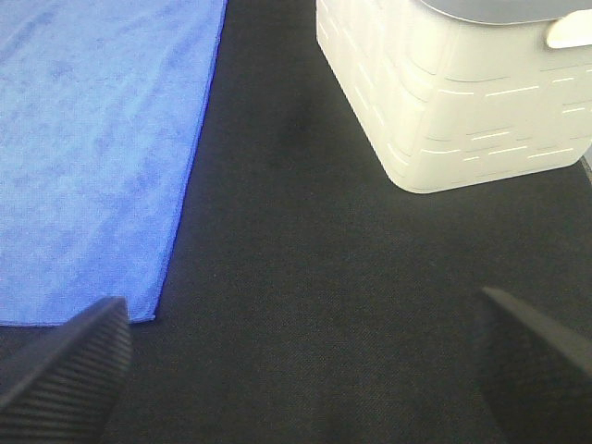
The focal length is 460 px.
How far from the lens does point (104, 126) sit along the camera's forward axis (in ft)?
1.75

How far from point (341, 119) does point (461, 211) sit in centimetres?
17.4

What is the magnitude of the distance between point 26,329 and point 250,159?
254 mm

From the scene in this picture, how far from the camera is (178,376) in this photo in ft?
1.13

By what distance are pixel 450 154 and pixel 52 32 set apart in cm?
58.6

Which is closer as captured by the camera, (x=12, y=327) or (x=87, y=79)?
(x=12, y=327)

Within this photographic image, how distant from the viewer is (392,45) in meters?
0.38

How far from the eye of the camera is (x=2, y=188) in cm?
47.1

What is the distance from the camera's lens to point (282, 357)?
354 mm

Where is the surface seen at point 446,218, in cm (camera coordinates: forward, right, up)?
(43.4, 14.0, -1.2)

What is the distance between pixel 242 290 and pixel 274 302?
0.096ft

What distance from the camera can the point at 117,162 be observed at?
1.630ft

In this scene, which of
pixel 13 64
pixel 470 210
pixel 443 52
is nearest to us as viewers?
pixel 443 52

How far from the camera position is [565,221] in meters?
0.43

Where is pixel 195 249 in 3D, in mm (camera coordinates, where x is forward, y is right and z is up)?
(419, -91, -39)

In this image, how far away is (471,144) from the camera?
0.39 meters

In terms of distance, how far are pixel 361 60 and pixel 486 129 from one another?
0.15 metres

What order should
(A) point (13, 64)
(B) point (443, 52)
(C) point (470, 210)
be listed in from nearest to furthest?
1. (B) point (443, 52)
2. (C) point (470, 210)
3. (A) point (13, 64)

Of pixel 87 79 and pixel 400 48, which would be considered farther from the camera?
pixel 87 79

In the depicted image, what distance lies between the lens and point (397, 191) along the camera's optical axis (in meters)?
0.46

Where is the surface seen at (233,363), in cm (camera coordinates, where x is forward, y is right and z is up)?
(35.1, -4.7, -11.9)

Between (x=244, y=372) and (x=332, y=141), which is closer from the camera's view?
(x=244, y=372)

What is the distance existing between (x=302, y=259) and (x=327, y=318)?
0.06 m
